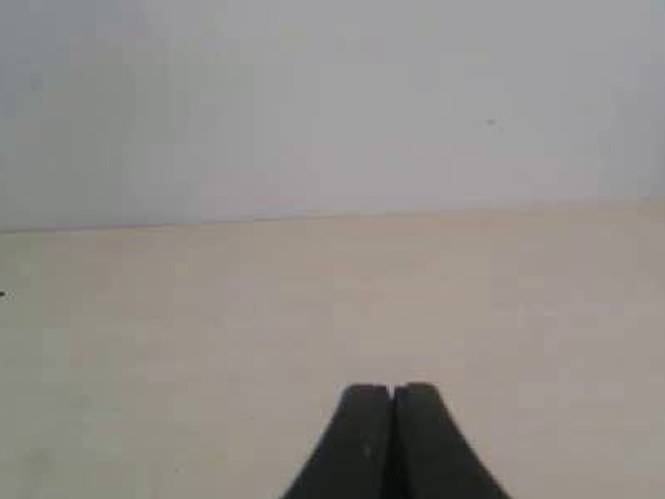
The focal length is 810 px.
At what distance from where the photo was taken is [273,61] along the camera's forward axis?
630 millimetres

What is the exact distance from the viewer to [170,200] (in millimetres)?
700

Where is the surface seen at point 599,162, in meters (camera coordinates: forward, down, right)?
(0.656, -0.071, 0.220)

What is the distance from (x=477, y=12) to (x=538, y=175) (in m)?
0.148

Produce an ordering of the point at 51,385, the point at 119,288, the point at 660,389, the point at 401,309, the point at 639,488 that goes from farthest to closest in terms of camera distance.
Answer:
1. the point at 119,288
2. the point at 401,309
3. the point at 51,385
4. the point at 660,389
5. the point at 639,488

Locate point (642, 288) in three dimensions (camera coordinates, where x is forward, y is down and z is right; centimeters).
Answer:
(55.2, 2.7, 21.4)

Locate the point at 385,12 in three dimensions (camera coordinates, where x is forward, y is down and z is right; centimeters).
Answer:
(60.4, -17.8, 4.0)

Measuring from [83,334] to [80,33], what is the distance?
0.771ft

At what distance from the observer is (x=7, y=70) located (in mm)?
650

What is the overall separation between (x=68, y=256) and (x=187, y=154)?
12.3cm

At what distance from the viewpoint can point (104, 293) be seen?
0.601 m

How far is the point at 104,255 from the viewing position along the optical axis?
65.6 cm

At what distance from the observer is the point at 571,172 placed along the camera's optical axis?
66.1 cm

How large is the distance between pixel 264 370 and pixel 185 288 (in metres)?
0.126

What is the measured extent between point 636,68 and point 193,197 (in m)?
0.374

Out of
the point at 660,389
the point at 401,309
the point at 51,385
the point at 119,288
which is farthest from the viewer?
the point at 119,288

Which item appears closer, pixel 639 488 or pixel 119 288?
pixel 639 488

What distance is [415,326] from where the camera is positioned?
531mm

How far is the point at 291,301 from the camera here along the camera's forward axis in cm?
57.1

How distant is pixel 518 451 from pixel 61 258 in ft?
1.309

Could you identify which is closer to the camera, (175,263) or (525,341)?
(525,341)

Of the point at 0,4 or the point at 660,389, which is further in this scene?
the point at 0,4

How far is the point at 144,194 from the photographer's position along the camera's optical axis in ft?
2.291
